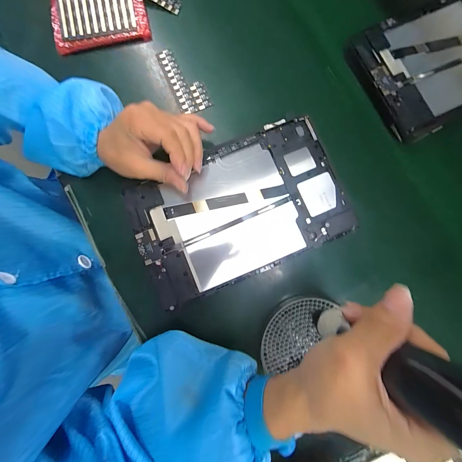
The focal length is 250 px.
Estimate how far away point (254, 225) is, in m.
0.273
